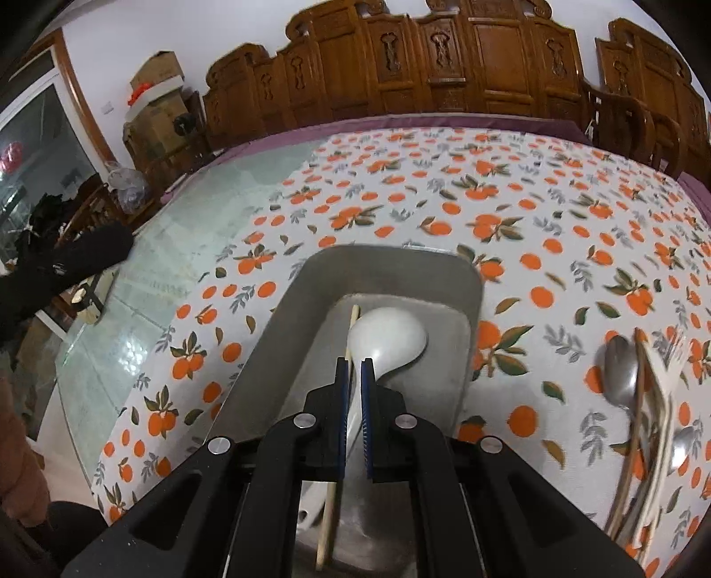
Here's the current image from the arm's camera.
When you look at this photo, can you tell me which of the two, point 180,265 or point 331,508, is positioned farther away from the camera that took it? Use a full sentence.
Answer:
Checking point 180,265 against point 331,508, the farther from the camera turns out to be point 180,265.
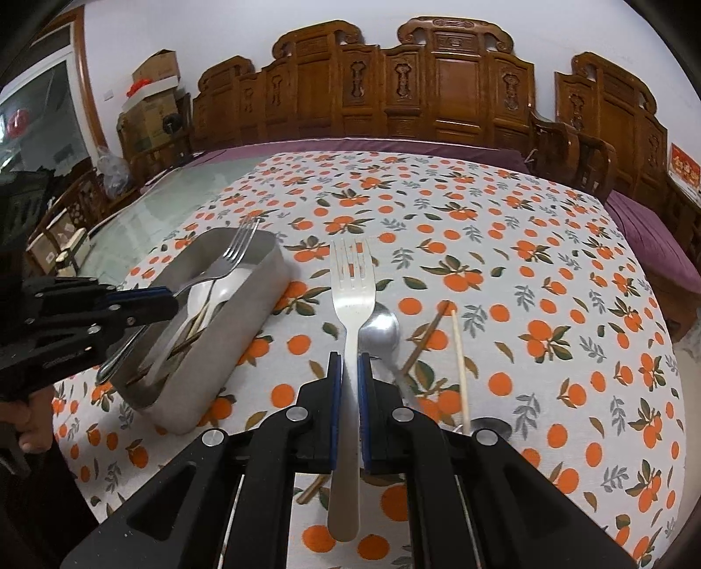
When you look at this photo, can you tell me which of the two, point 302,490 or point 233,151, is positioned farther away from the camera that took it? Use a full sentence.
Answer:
Checking point 302,490 against point 233,151, the farther from the camera turns out to be point 233,151.
